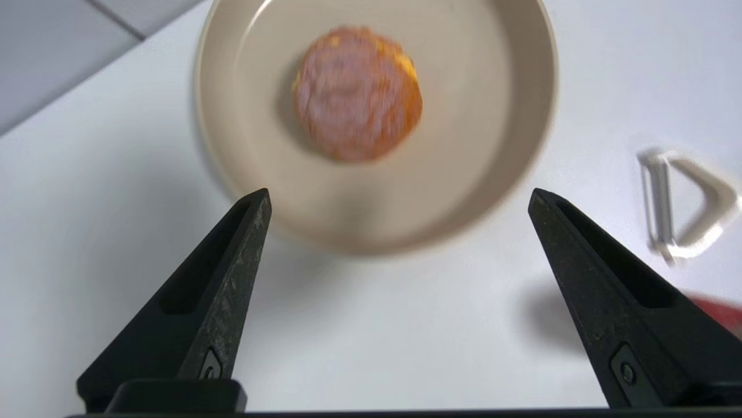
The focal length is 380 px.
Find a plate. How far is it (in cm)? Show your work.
Location: (493, 151)
Edge pixels: (200, 128), (547, 128)
Span in the image = 547 - 200 = 347 px
Actual span: about 20.9 cm
Depth = focal length * actual span / span in the image = 380 * 20.9 / 347 = 22.9 cm
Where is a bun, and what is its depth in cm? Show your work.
Location: (356, 94)
Edge pixels: (340, 27), (371, 161)
Span in the image = sqrt((371 - 340)^2 + (161 - 27)^2) = 138 px
Actual span: about 7.9 cm
Depth = focal length * actual span / span in the image = 380 * 7.9 / 138 = 21.8 cm
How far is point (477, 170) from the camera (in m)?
0.241
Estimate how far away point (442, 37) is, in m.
0.248
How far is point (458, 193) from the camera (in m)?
0.241
